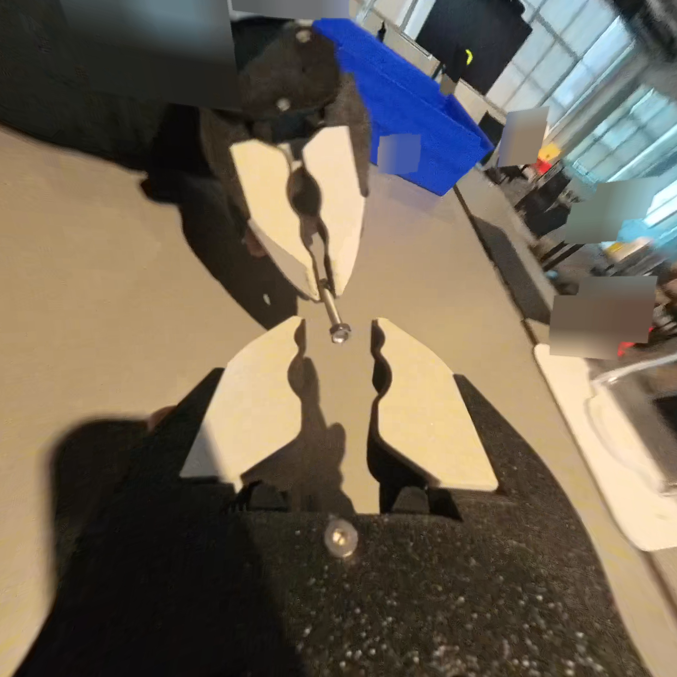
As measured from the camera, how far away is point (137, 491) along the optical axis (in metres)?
0.06

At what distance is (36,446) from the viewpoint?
4.95 inches

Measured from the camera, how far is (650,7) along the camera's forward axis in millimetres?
3932

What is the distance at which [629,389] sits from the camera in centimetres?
46.8

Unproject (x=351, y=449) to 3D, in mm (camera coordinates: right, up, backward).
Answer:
(9, -75, -191)

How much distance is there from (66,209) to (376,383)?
9.24 inches

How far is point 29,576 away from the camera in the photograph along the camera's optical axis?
0.352 ft

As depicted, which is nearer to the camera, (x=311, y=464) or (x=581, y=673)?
(x=581, y=673)

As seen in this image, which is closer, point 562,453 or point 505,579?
point 505,579

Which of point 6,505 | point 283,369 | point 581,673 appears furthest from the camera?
point 6,505

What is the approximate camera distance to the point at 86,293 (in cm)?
16.8

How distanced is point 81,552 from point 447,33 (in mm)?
5717

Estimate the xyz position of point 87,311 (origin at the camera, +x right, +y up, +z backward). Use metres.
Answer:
(-0.144, 0.016, -0.163)

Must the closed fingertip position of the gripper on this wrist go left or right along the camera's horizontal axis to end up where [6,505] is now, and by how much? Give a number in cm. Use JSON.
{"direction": "left", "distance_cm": 13.2}

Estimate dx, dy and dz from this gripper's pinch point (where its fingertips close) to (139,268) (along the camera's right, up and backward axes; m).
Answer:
(-0.133, 0.036, -0.048)

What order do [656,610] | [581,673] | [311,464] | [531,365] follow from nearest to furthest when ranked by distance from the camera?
[581,673] → [311,464] → [656,610] → [531,365]

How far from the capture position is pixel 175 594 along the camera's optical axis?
0.138 feet

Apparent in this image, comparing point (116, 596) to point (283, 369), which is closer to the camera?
point (116, 596)

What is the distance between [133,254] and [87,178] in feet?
0.25

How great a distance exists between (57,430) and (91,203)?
159 mm

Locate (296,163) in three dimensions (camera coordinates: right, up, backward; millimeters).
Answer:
(-26, 109, -177)

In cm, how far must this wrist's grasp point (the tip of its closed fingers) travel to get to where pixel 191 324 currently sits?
10.6

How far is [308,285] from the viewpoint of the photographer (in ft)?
0.50

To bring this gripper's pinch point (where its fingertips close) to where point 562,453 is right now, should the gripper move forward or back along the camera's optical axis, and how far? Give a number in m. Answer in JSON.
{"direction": "forward", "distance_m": 0.146}

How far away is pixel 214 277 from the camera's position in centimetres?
21.4

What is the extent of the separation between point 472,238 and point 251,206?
0.45 m

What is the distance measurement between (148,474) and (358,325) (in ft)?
0.68
